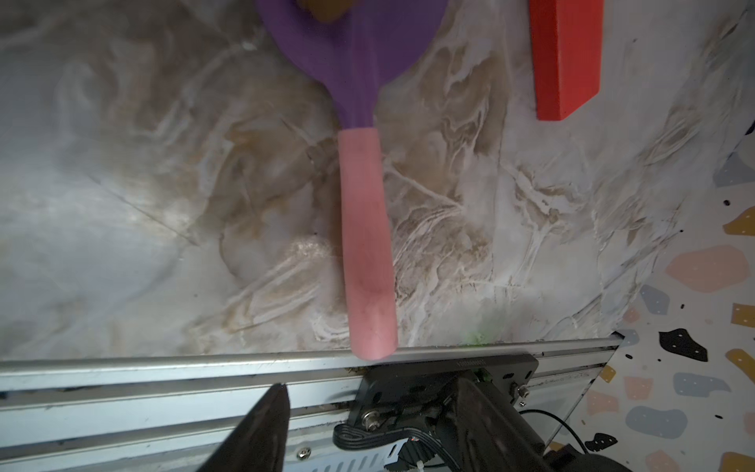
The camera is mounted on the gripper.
From the end effector's own viewpoint, up or down to point at the red block @ (564, 22)?

Up

gripper axis vs the pink handle @ (368, 256): inside 20 millimetres?

Nope

